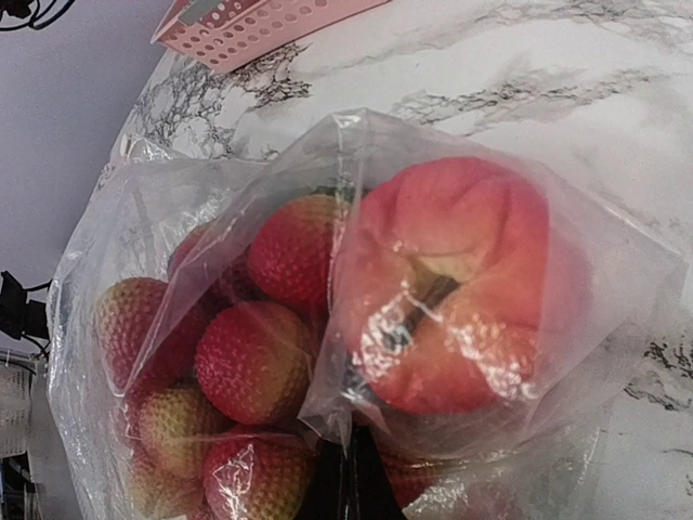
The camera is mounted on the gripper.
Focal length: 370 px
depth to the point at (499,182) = 0.085 metres.
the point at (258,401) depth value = 0.102 metres.
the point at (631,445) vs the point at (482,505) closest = The point at (631,445).
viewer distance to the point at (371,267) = 0.091 metres.
